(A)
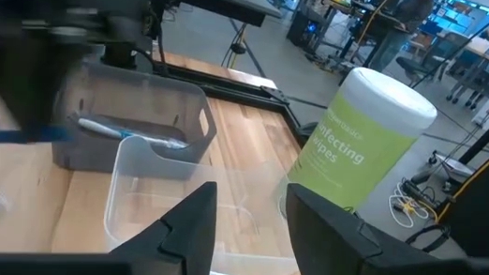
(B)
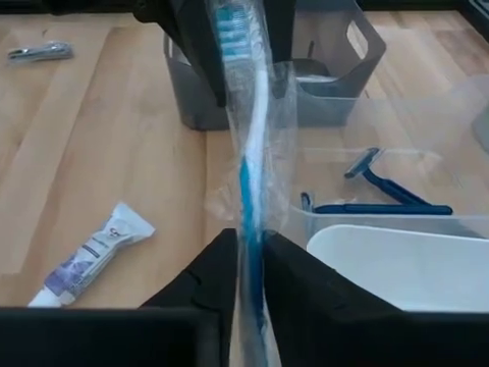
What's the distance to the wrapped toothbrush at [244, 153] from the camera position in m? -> about 0.11m
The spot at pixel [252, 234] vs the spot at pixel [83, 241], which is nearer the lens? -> the spot at pixel [252, 234]
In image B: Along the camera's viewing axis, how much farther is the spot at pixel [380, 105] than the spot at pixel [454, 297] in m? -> about 0.15m
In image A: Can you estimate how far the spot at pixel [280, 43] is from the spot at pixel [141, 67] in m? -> about 4.57m
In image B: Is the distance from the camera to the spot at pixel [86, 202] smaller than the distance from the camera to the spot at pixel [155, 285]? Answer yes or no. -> no
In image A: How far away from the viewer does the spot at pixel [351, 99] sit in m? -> about 0.34m
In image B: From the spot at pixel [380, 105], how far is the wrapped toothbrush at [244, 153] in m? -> about 0.32m
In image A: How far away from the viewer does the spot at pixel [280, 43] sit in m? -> about 4.88m
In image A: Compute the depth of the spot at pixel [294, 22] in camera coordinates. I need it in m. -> about 5.03m
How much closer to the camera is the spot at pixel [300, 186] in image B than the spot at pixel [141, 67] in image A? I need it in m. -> 0.28m
